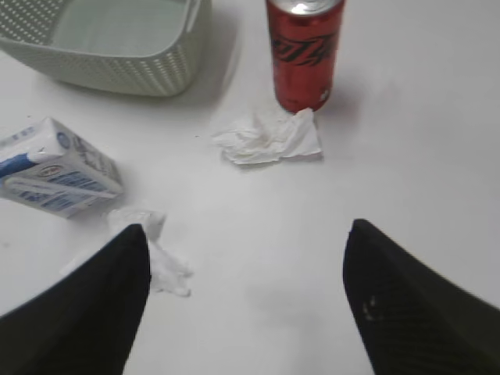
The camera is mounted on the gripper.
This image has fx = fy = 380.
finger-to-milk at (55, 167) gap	22.6 centimeters
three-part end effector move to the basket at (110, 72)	Left: 11.8 centimeters, up: 1.3 centimeters and forward: 25.4 centimeters
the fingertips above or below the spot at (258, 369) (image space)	Above
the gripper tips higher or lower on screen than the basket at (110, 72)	Lower
